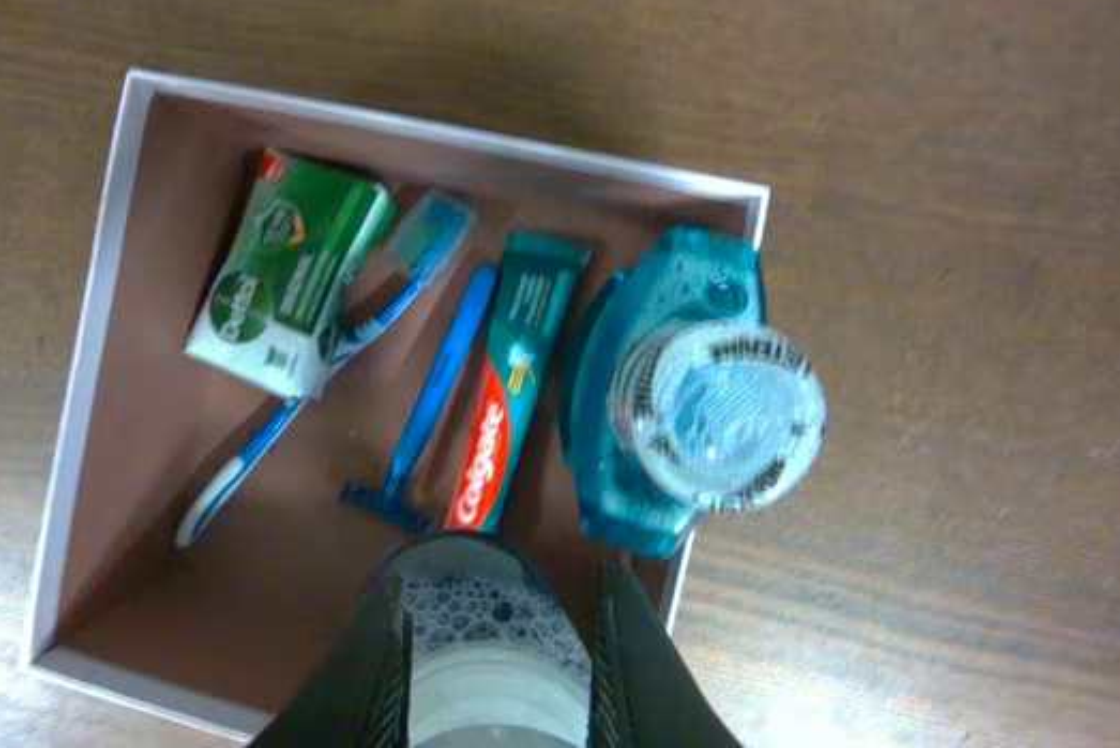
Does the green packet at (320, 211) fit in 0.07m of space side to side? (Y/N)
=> Y
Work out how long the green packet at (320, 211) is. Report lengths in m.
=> 0.086m
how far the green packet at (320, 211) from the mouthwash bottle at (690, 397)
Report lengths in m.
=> 0.185m
